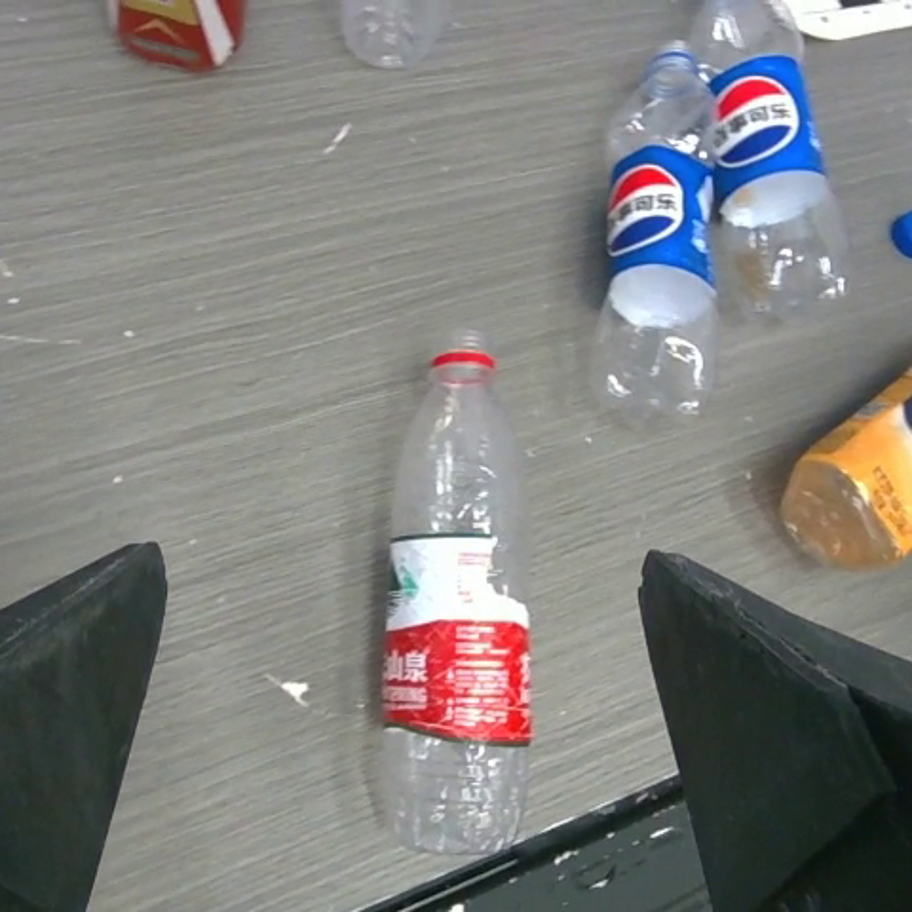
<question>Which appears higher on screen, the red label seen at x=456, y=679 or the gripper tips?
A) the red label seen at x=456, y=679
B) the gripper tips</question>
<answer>B</answer>
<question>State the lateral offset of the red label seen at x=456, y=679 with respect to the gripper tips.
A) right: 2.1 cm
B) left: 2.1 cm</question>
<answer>A</answer>
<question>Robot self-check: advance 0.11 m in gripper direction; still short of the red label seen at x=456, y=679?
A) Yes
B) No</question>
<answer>B</answer>
